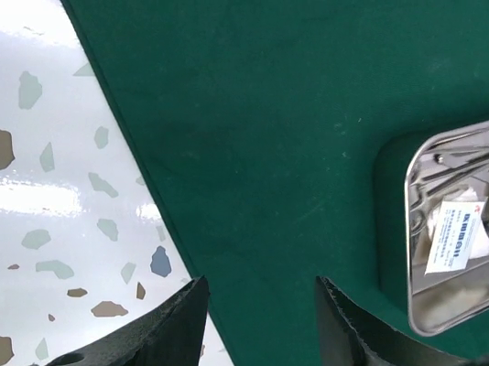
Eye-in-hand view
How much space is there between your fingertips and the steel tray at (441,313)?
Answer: roughly 0.231 meters
